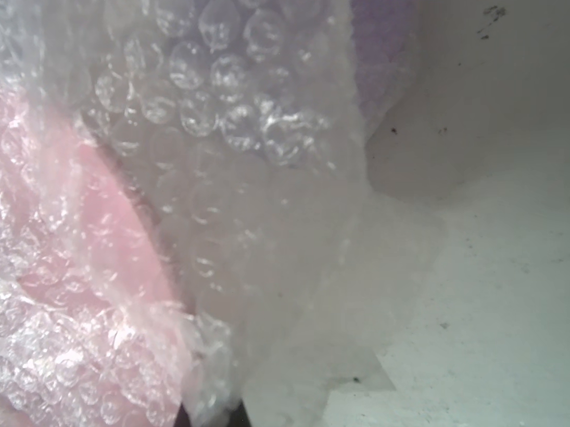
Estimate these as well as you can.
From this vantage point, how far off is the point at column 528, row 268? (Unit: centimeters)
About 17.9 cm.
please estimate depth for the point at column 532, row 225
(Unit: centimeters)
17.8 cm, roughly.
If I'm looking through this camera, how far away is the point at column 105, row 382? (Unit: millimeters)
112 mm.
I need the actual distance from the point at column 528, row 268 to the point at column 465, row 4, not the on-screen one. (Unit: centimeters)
I'd say 11.8 cm.
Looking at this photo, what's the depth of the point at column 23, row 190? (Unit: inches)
It's 4.0 in away.
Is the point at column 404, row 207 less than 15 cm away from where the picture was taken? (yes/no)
No.
